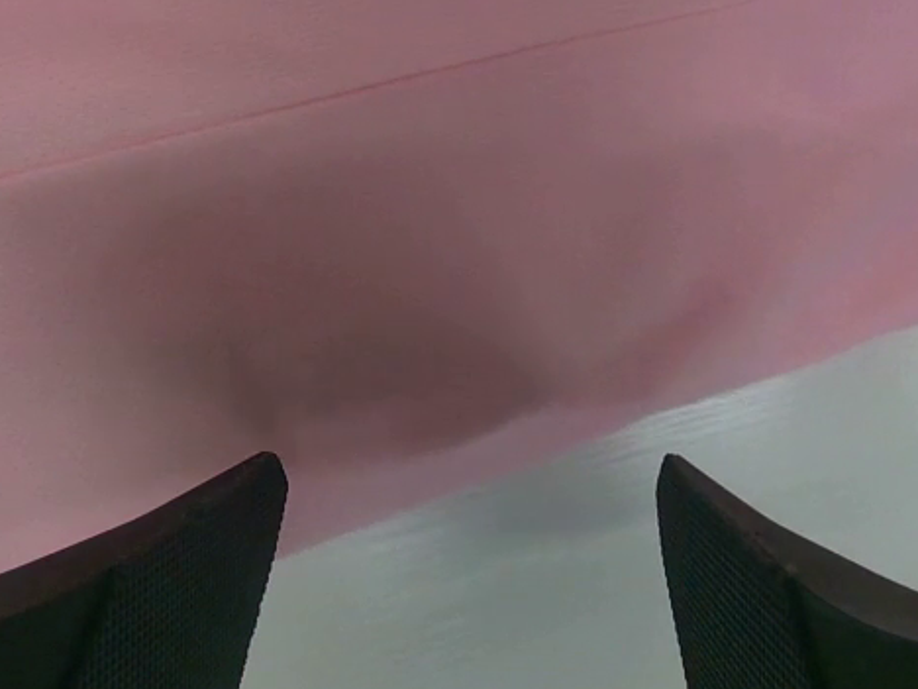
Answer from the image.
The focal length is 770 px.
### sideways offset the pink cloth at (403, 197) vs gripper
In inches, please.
0.5 to the left

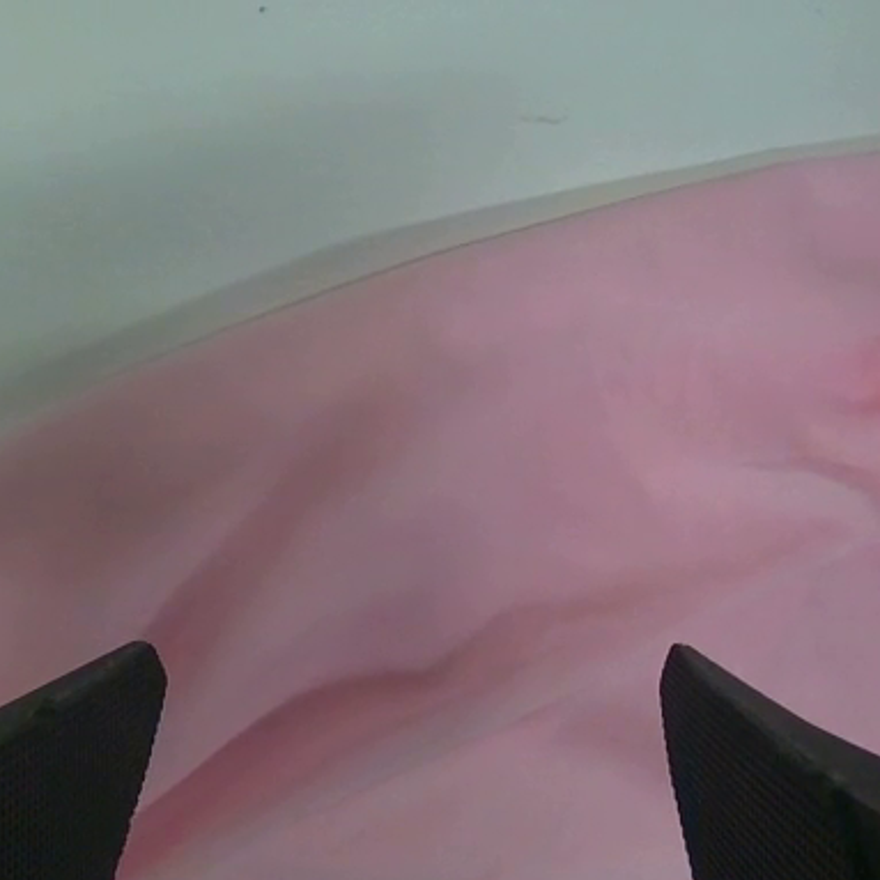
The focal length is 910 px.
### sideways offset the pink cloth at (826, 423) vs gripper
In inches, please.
5.3 to the right

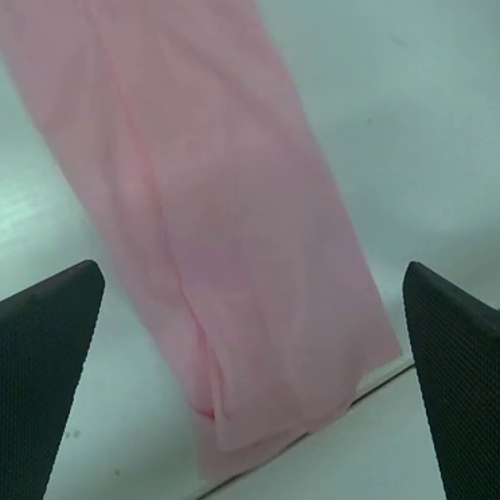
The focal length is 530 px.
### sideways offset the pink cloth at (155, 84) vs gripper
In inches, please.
2.9 to the left

